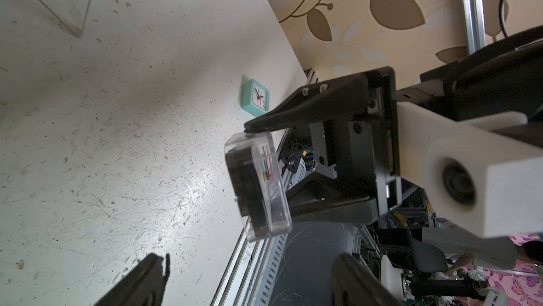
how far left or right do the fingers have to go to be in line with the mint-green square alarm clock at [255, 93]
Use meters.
right: 0.013
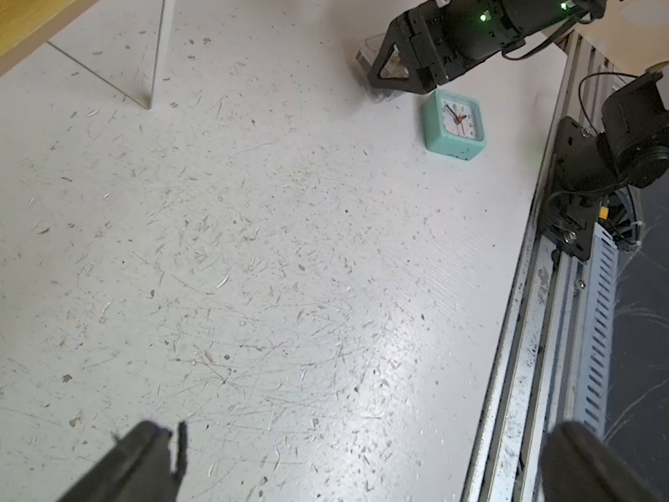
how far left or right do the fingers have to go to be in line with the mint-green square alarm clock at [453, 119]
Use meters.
right: 0.099
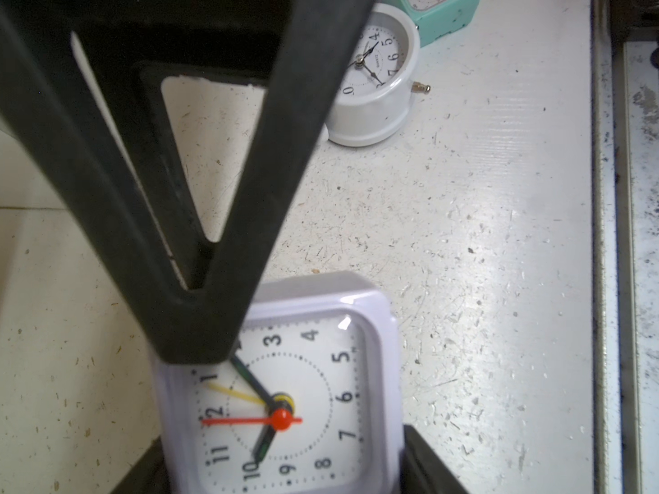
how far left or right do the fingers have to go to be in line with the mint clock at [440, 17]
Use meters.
right: 0.119
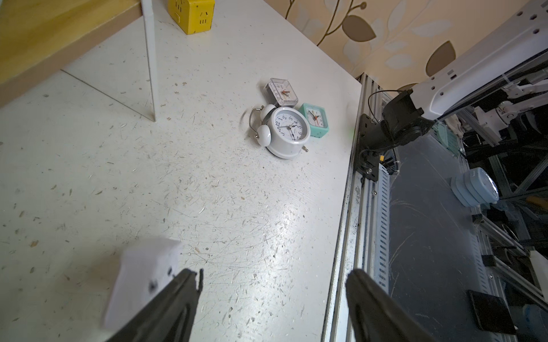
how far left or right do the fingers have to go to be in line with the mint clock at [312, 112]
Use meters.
right: 0.089
